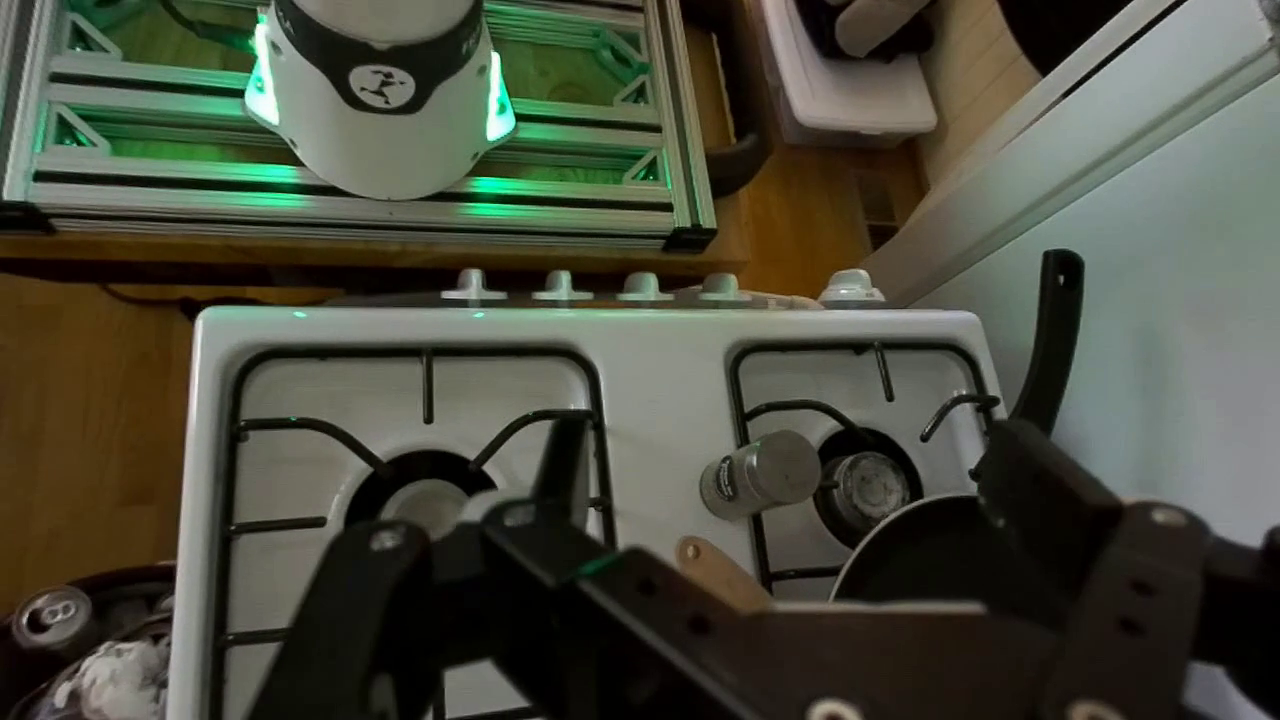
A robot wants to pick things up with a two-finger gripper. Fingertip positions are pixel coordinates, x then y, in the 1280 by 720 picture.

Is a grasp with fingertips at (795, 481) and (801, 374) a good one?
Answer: No

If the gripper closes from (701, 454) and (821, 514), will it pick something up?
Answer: Yes

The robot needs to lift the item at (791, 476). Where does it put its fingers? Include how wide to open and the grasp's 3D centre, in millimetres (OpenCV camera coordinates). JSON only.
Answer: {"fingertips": [[743, 429], [787, 524]], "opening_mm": 65, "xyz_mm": [75, 72, 461]}

